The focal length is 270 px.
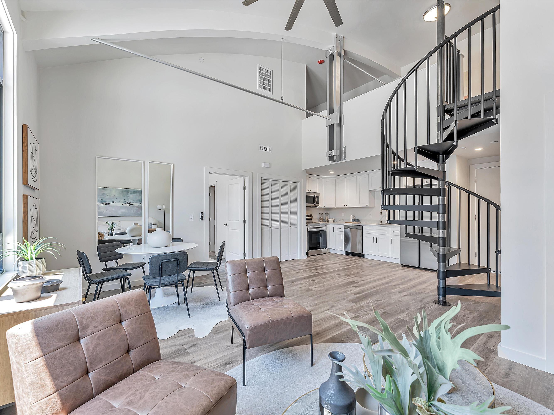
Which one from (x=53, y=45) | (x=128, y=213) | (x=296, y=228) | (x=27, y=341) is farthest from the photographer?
(x=296, y=228)

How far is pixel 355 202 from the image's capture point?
729cm

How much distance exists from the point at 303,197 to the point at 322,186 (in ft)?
4.03

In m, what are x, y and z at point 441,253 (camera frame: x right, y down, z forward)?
(2.17, 0.61, 3.52)

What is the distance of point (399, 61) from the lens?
5.76 meters

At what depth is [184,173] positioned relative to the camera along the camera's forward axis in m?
5.05

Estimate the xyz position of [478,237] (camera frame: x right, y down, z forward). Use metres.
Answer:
(3.14, 0.47, 4.16)

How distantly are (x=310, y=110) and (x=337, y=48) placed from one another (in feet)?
12.8

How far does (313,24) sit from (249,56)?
1.82m

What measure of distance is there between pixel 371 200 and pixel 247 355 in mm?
5720

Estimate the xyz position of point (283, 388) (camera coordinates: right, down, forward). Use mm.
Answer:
(45, 1262, 1882)

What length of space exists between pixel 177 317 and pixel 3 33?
10.1ft

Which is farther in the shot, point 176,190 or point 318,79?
point 318,79

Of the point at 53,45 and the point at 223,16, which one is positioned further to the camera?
the point at 223,16

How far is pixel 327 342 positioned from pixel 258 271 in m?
0.92

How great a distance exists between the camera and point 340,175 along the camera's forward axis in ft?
25.4

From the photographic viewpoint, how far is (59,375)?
114cm

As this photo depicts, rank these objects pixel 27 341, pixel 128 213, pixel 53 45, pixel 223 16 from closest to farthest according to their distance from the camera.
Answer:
1. pixel 27 341
2. pixel 53 45
3. pixel 223 16
4. pixel 128 213

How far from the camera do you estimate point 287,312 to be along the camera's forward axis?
2116 mm

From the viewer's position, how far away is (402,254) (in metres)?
5.83

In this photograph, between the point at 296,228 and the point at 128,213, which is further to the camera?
the point at 296,228

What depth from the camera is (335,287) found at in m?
4.24

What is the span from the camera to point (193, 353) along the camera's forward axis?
233 cm
